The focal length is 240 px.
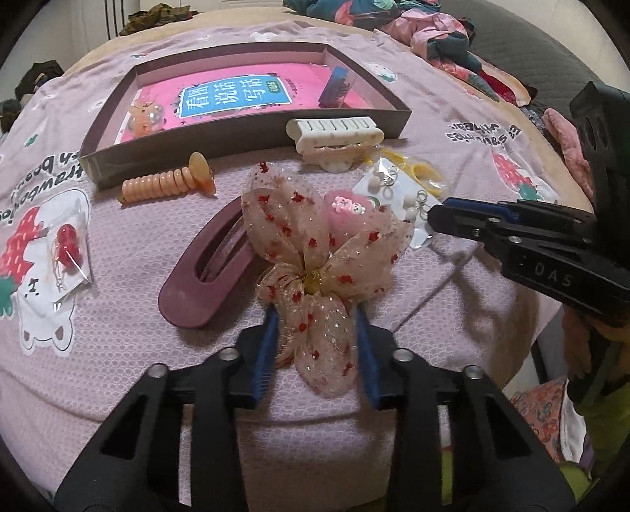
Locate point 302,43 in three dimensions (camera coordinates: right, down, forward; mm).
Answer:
(-20, -323, 273)

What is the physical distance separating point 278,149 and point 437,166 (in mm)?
155

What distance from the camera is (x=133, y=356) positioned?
3.64 inches

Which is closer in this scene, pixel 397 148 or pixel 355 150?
pixel 355 150

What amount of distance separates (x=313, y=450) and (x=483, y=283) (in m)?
0.16

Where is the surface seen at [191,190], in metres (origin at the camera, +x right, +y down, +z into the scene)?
(-0.088, -0.043, 0.152)

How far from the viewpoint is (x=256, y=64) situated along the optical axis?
278 millimetres

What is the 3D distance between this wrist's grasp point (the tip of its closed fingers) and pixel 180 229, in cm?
9.7

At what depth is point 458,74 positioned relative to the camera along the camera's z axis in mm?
563

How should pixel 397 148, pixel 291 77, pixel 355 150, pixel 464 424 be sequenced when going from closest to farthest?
1. pixel 464 424
2. pixel 355 150
3. pixel 397 148
4. pixel 291 77

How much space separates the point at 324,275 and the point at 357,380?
0.06 m

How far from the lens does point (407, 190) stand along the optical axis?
163mm

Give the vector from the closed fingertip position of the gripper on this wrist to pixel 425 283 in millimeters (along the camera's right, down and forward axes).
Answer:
(70, -14, 10)

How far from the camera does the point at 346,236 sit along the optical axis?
0.11 m

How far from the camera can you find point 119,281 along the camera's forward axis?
0.362ft

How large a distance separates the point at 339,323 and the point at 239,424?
0.227 feet

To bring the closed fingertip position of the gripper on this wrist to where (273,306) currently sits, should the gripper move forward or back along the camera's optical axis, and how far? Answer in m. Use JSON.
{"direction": "back", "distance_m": 0.024}

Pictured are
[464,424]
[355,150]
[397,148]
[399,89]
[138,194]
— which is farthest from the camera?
[399,89]

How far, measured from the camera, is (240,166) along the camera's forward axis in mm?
172

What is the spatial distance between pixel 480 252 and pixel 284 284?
0.16 m

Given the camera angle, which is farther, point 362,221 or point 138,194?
point 138,194

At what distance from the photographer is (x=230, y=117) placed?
14.5 cm

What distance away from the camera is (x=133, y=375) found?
8.7 cm

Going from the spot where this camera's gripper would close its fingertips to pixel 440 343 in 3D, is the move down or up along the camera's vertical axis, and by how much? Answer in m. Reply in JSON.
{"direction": "down", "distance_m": 0.019}

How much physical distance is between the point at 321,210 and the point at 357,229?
0.059ft

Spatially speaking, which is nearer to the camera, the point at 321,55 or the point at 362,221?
the point at 362,221

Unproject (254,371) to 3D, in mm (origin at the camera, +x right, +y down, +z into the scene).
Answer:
(-19, 38, 69)
